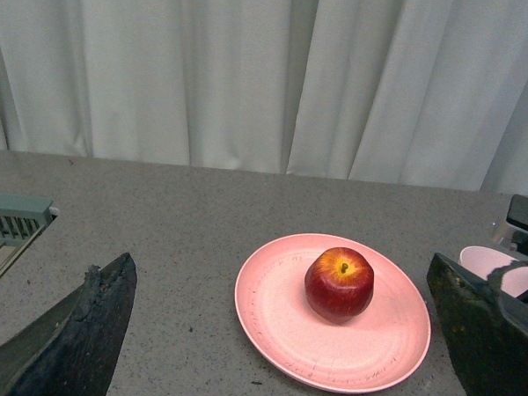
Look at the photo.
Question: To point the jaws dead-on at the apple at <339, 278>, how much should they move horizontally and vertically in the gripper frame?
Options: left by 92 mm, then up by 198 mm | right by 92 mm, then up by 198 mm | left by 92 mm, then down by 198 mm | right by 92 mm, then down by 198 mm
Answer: right by 92 mm, then down by 198 mm

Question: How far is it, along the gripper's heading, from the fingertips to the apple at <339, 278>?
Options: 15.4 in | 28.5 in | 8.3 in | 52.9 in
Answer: 8.3 in

